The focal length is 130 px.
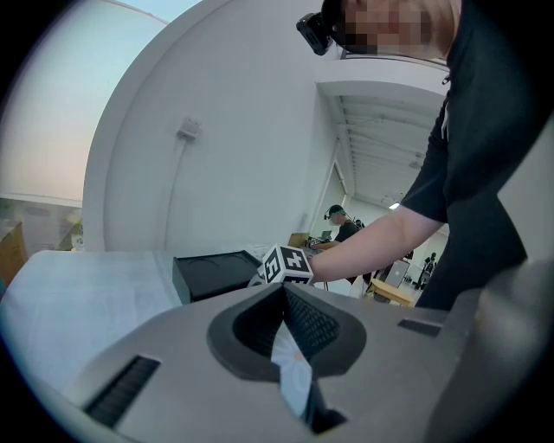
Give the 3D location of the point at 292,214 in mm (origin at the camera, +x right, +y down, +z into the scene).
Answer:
(156, -67, 1489)

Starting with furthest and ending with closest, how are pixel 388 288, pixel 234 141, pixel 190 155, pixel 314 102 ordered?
pixel 388 288 → pixel 314 102 → pixel 234 141 → pixel 190 155

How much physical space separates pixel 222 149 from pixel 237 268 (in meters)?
0.603

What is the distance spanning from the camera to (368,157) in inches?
93.00

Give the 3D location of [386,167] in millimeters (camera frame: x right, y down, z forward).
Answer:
(2417, -1182, 2324)

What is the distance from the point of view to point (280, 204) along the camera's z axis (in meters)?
1.226

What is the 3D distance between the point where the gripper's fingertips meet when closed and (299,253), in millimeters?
149

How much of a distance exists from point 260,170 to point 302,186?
0.710 metres

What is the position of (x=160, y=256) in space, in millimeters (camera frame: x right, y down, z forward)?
(-403, 125, 348)

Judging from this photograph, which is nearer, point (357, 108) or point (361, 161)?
point (357, 108)

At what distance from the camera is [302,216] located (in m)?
1.766

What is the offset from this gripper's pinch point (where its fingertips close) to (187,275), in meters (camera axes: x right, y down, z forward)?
(-0.218, 0.075, 0.142)

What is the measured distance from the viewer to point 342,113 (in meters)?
1.474

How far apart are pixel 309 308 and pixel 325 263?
20.3cm

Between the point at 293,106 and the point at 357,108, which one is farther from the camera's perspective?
the point at 357,108

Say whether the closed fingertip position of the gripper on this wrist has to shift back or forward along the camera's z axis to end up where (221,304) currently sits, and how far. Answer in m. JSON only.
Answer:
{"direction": "back", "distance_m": 0.040}

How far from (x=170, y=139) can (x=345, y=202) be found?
5.040 m

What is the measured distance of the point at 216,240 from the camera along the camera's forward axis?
775 mm

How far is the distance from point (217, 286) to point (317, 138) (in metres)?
1.695

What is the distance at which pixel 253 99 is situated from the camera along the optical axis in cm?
61.3

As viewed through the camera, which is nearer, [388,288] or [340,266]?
[340,266]

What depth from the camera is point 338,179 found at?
336.1cm

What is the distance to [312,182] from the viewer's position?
167.4 cm

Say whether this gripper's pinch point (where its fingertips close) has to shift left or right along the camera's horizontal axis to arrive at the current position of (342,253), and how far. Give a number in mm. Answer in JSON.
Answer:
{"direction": "right", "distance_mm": 121}

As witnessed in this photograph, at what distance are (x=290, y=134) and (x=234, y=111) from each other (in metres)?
0.560

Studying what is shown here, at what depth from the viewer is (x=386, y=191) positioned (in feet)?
10.993

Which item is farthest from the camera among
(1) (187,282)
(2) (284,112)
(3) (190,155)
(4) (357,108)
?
(4) (357,108)
